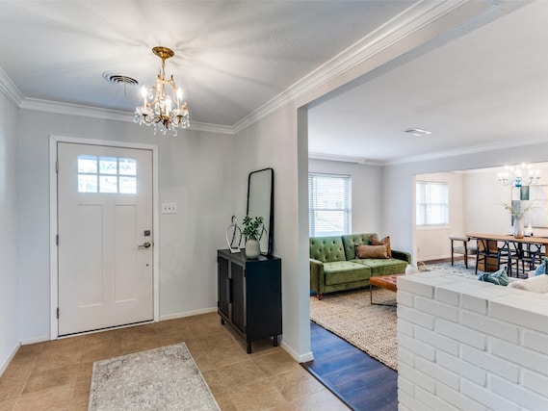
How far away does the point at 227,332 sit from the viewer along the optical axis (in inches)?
131

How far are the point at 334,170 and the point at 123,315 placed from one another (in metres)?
4.62

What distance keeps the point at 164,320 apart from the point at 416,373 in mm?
3120

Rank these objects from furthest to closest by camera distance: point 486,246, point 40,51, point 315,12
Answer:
point 486,246, point 40,51, point 315,12

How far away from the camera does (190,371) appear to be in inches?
99.8

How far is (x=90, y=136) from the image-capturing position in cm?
333

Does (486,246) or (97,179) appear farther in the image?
(486,246)

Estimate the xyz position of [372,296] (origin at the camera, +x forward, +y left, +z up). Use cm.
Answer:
(453, -149, -139)

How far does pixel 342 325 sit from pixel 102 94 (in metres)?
3.54

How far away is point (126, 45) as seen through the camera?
204 cm

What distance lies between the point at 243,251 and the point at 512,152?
4.64 m

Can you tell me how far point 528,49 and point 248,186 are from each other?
2.77 m

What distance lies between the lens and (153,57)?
220 cm

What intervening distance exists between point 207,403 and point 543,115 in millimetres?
4639

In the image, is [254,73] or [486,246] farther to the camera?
[486,246]

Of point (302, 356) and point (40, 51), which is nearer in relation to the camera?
point (40, 51)

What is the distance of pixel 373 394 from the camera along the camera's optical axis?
7.28 feet

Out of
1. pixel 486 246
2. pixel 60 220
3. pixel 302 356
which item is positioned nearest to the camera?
pixel 302 356

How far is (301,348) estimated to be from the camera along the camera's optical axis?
270 cm

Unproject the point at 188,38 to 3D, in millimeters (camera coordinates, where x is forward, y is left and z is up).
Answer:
(1935, 551, 1080)

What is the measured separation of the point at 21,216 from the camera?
3032 millimetres

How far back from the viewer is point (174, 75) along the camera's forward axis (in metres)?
2.50

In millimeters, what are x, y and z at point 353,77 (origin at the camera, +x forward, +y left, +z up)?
(2099, -564, 901)
